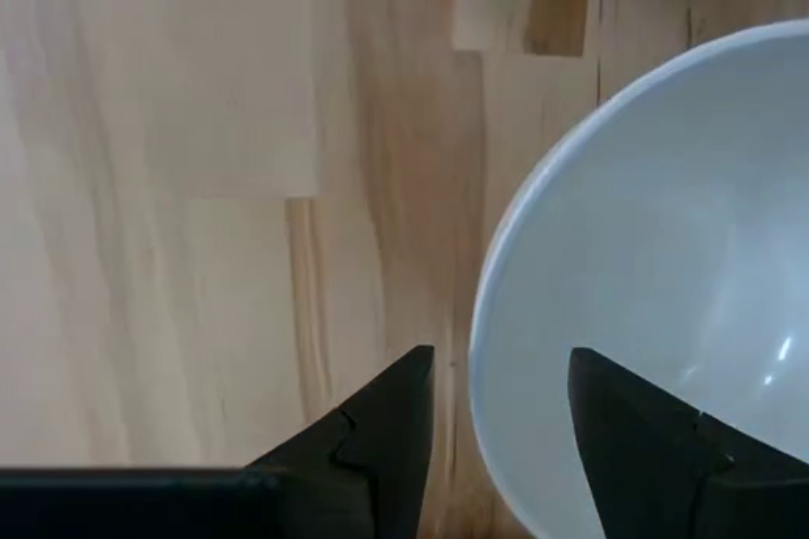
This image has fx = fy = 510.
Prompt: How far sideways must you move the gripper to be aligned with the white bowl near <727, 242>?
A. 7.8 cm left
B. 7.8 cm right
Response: B

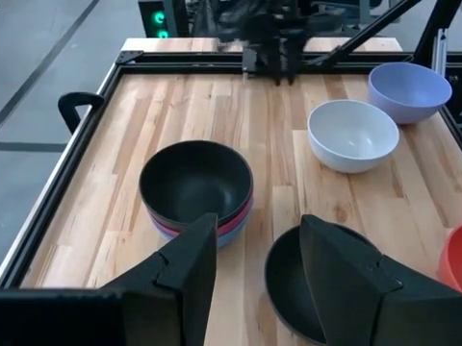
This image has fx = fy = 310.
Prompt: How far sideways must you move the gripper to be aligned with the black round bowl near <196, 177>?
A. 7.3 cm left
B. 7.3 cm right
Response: A

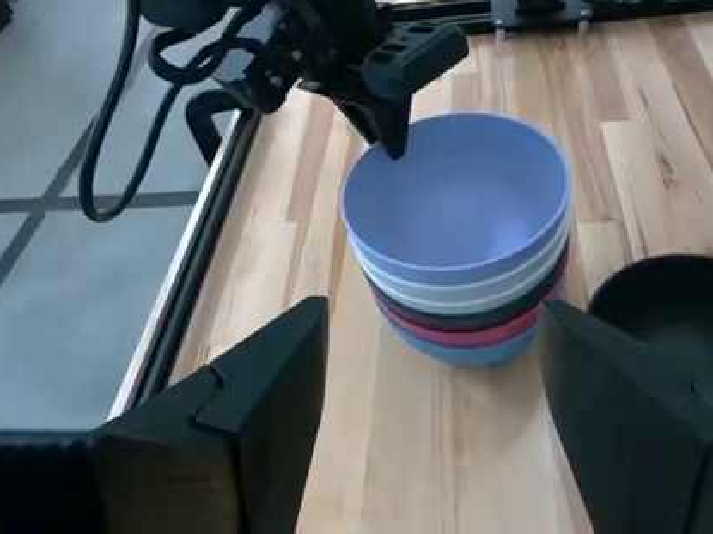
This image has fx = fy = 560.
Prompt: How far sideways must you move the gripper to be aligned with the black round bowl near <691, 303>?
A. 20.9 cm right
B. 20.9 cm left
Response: A

